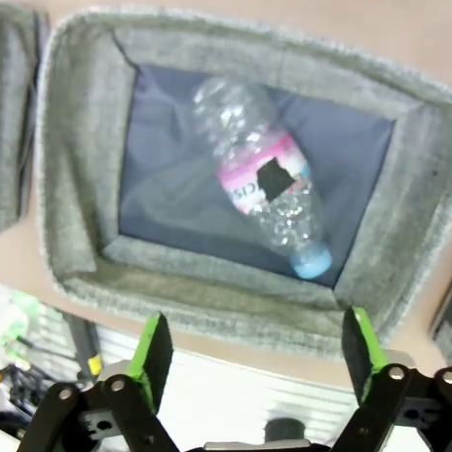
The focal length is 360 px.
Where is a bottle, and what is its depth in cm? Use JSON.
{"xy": [263, 181], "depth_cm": 24.1}
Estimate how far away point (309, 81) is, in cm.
24.9
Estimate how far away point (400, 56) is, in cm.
24.1
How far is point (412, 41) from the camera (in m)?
0.23
